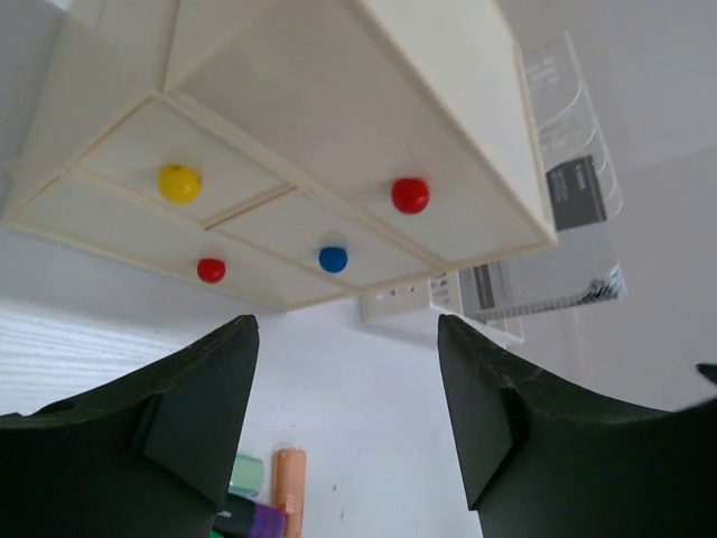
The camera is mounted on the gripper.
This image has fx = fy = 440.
- For a person facing the camera, which one is on their right, the blue knob at (332,257) or the yellow knob at (180,182)?
- The yellow knob
- Of the yellow knob at (180,182) or the blue knob at (332,257), which one would someone be wrong to call the one on the left in this photo?
- The blue knob
